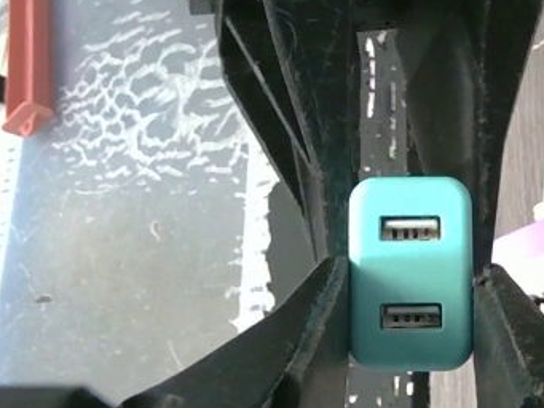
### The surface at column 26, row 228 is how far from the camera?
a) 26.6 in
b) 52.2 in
a

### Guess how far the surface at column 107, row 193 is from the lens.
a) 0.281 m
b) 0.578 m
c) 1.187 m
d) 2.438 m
b

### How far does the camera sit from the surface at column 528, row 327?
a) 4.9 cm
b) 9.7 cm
b

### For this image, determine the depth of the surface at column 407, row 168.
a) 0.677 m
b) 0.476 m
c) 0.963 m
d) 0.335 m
d

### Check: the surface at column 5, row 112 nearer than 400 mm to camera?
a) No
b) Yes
a

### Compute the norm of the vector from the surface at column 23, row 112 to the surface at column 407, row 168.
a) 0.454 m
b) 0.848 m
a

